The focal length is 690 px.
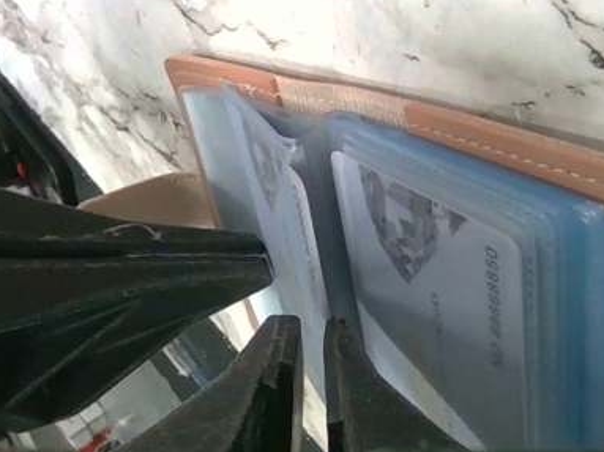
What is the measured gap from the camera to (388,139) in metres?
0.129

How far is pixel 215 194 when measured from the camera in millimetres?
207

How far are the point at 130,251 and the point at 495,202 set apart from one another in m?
0.109

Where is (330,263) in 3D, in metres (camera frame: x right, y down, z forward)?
(0.006, 0.008, 0.151)

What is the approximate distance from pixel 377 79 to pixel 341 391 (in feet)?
0.217

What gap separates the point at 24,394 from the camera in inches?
7.27

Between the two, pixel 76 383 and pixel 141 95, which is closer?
pixel 76 383

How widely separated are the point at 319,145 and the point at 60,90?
242 mm

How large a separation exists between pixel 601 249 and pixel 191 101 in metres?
0.122

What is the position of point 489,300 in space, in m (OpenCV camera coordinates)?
(0.030, 0.012, 0.108)

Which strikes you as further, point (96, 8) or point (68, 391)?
point (96, 8)

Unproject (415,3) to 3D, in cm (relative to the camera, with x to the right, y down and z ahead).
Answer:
(2.0, -3.9, 11.9)

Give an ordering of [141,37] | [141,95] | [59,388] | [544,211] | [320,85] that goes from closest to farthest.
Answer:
[544,211] → [320,85] → [59,388] → [141,37] → [141,95]

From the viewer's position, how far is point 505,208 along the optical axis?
0.330ft

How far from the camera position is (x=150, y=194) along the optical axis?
0.737 ft

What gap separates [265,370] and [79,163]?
12.09 inches

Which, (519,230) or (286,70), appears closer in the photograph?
(519,230)

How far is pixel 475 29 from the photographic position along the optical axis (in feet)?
0.360

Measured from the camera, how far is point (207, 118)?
0.184 m

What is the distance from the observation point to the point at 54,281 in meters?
0.167

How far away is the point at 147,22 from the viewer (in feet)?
0.721

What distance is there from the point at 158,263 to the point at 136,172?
0.416ft

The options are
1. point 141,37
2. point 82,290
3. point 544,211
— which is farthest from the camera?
point 141,37
